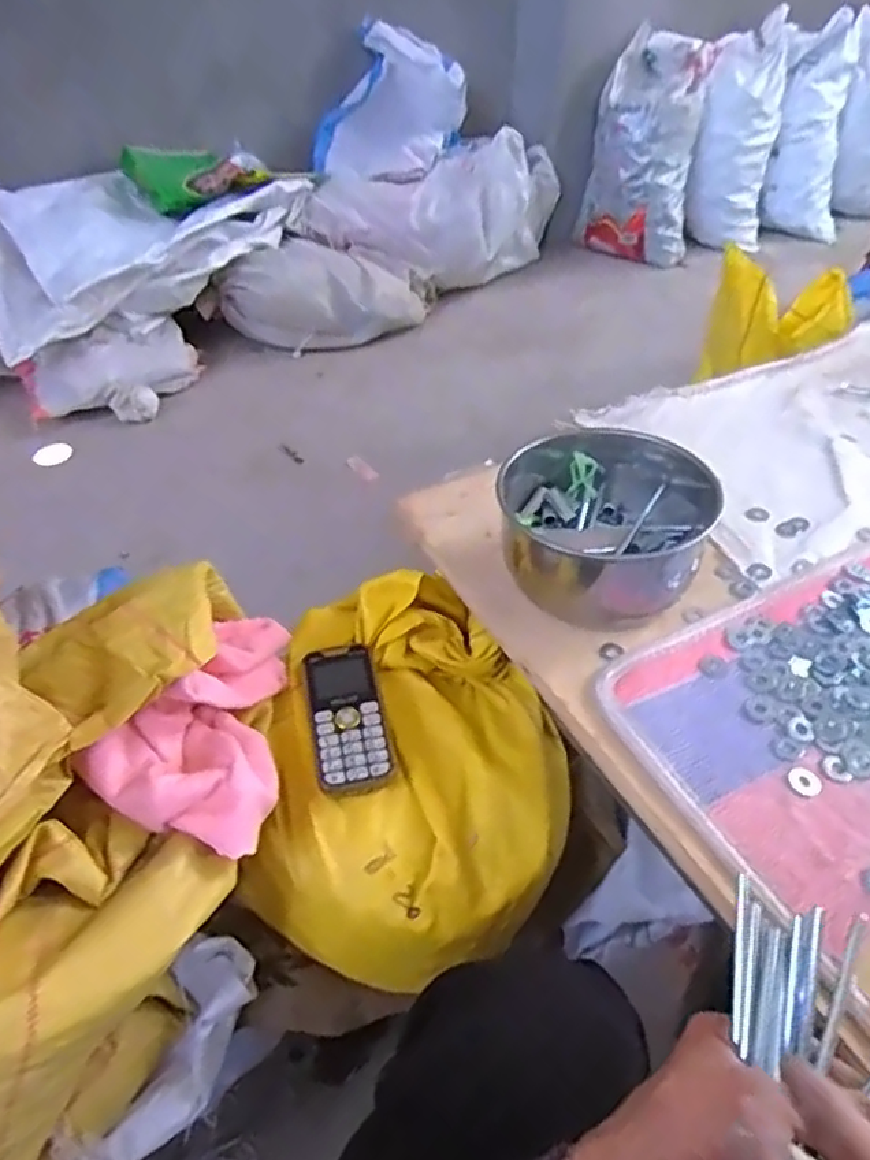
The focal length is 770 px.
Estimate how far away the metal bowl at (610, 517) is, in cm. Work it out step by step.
Edge pixels: (496, 499), (723, 499)
True size parallel to the image plane ≈ 18.1 cm
Size in the image = 723 − 496 = 227 px
Depth = focal length × true size ÷ size in the image = 770 × 18.1 ÷ 227 = 61.4 cm
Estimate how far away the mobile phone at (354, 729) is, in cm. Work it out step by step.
Edge pixels: (335, 648), (360, 791)
True size parallel to the image plane ≈ 11.1 cm
Size in the image = √((360 − 335)² + (791 − 648)²) = 145 px
Depth = focal length × true size ÷ size in the image = 770 × 11.1 ÷ 145 = 58.9 cm
